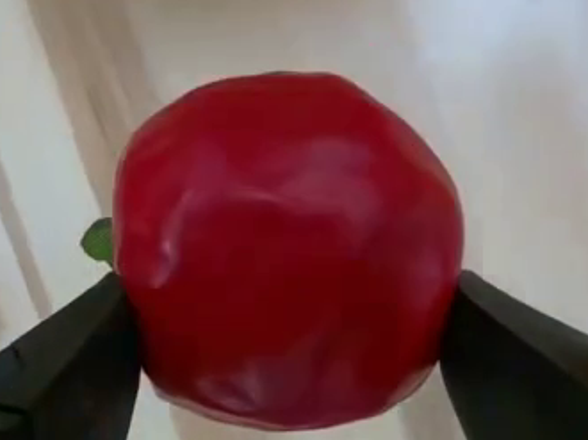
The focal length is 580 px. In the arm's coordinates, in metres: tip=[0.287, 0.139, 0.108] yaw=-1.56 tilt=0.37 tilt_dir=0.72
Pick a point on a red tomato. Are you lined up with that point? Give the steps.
Red tomato: at (278, 248)
Where the gripper would land: (289, 298)
Offset right in the picture ≈ 0.002 m
Offset up in the picture ≈ 0.013 m
Picture right, in the arm's axes = (cos(yaw), sin(yaw)) = (cos(-1.56), sin(-1.56)) = (0.011, -1.000)
Picture up, in the arm's axes = (-sin(yaw), cos(yaw)) = (1.000, 0.011)
Move = offset right × picture right + offset up × picture up = 0.002 × (0.011, -1.000) + 0.013 × (1.000, 0.011) = (0.013, -0.002) m
Goal = tip + move = (0.287, 0.139) + (0.013, -0.002) = (0.300, 0.137) m
Distance to move = √(0.013² + (-0.002)²) = 0.013 m
Lined up (within 0.02 m)? 0.013 < 0.02, so yes
